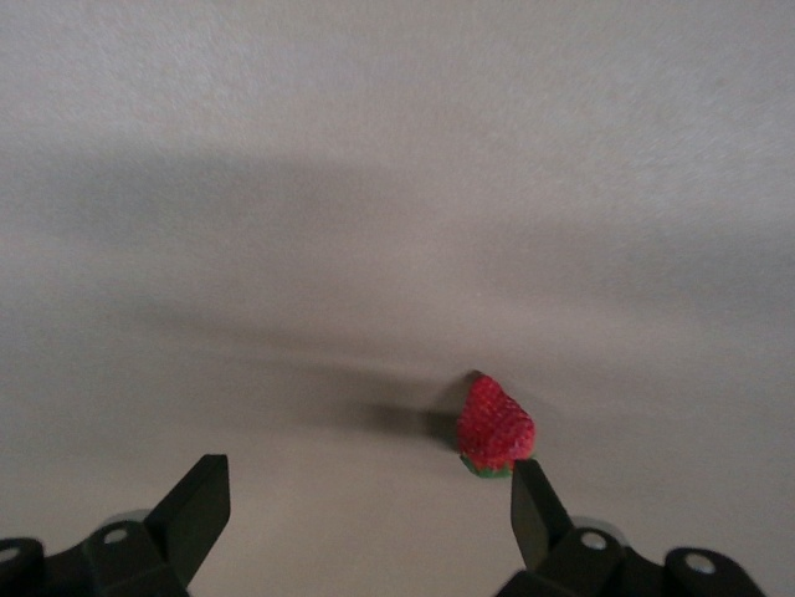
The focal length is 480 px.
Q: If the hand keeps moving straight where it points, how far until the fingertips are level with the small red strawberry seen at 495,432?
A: 18 millimetres
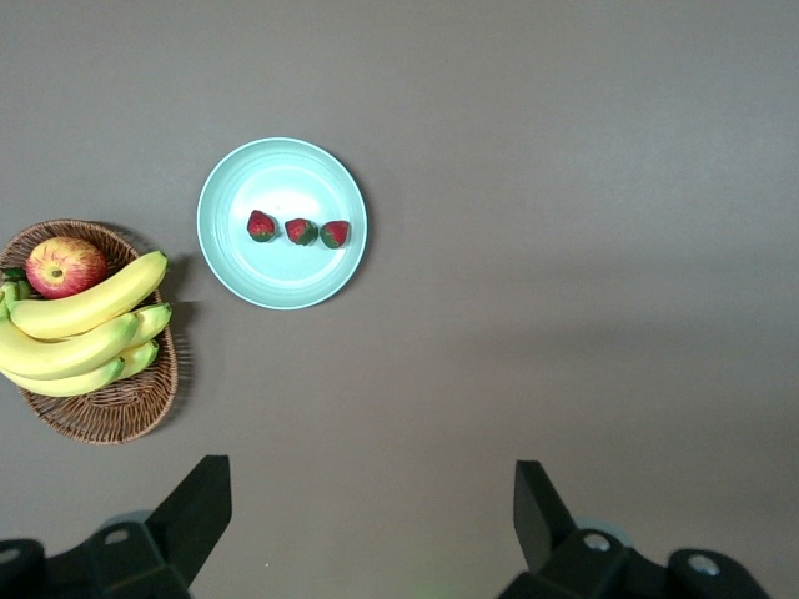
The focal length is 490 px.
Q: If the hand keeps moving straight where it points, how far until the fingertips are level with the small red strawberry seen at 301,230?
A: 401 millimetres
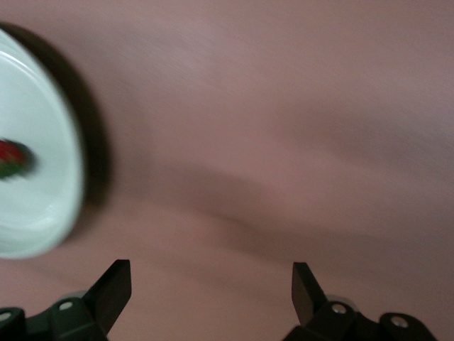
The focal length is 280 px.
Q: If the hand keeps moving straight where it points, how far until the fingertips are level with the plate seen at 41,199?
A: 78 millimetres
